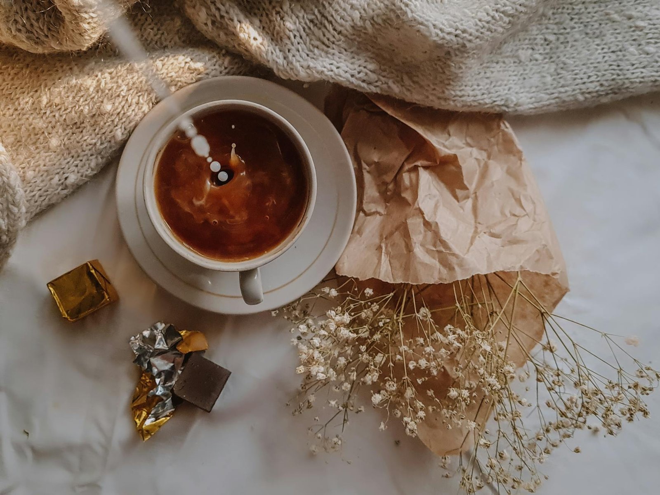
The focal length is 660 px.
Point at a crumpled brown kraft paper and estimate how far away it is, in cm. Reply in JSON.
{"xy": [447, 222], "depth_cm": 40.6}
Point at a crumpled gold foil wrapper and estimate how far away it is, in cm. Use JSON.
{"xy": [159, 373], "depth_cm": 42.3}
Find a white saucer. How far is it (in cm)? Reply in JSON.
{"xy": [290, 262], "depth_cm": 42.0}
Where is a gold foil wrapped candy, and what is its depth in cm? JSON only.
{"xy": [82, 290], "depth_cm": 41.5}
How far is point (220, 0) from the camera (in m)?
0.398
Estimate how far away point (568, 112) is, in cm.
45.7
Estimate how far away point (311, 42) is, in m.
0.407
